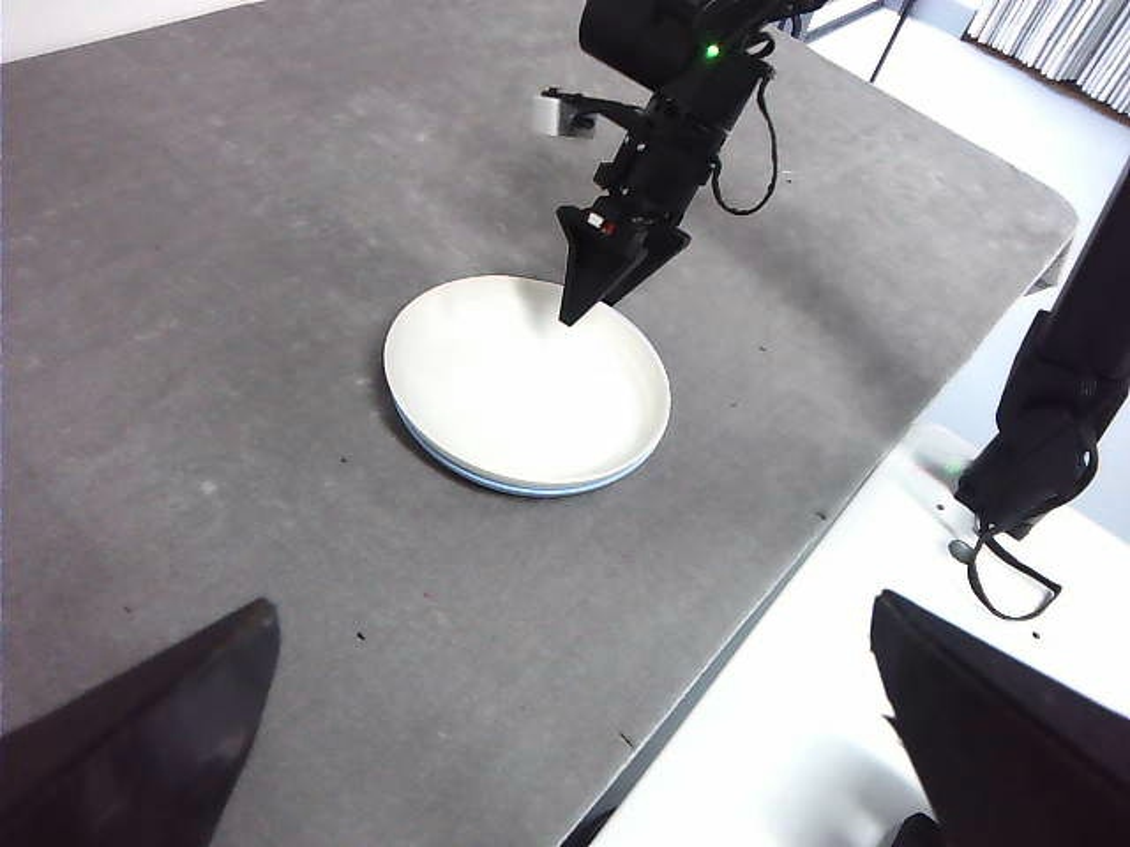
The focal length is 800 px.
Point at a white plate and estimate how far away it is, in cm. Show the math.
Location: (535, 404)
Edges: (385, 348), (665, 422)
Size in the image = sqrt((665 - 385)^2 + (422 - 348)^2) = 290 px
Actual size ≈ 20.1 cm
Distance = focal length * actual size / size in the image = 800 * 20.1 / 290 = 55.4 cm
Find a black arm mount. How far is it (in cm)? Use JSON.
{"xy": [696, 52], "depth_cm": 47.9}
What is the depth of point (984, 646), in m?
0.102
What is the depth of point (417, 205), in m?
0.699
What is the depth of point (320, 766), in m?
0.407
